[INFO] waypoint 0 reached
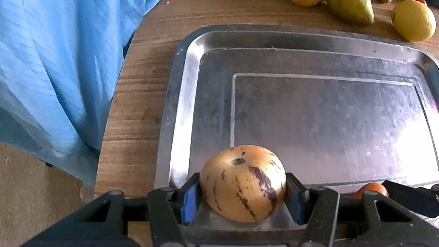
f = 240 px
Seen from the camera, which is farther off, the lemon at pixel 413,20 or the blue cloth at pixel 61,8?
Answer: The lemon
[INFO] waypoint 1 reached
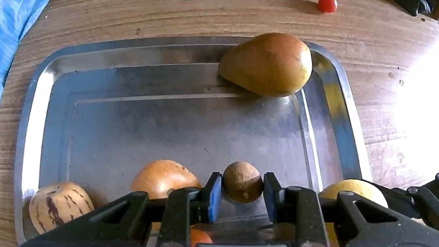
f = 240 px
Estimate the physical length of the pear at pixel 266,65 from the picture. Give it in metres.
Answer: About 0.077 m
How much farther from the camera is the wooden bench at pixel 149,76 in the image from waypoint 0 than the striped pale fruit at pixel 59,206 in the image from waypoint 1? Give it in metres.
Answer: 0.112 m
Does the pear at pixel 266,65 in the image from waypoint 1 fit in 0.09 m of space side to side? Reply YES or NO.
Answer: YES
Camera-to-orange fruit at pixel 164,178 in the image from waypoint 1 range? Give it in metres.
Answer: About 0.136 m
